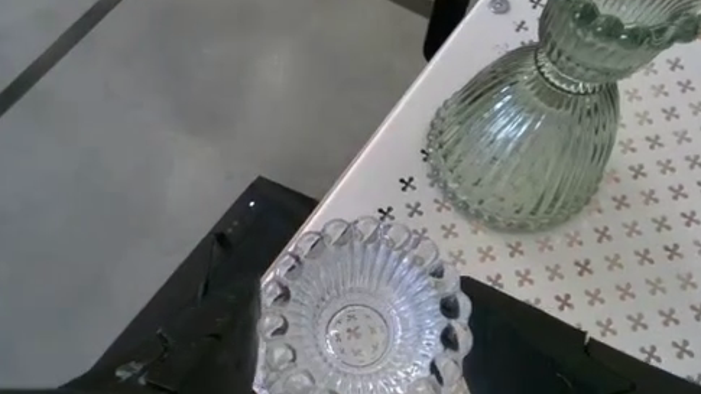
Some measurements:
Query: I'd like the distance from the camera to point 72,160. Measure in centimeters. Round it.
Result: About 126 cm.
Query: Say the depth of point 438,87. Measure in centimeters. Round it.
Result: Depth: 19 cm.
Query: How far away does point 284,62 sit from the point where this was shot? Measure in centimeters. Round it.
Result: The camera is 137 cm from point 284,62.
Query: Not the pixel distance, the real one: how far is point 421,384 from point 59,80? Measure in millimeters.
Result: It comes to 1602 mm.
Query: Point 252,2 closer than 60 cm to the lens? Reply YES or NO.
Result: NO.
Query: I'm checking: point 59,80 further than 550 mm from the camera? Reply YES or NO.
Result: YES.
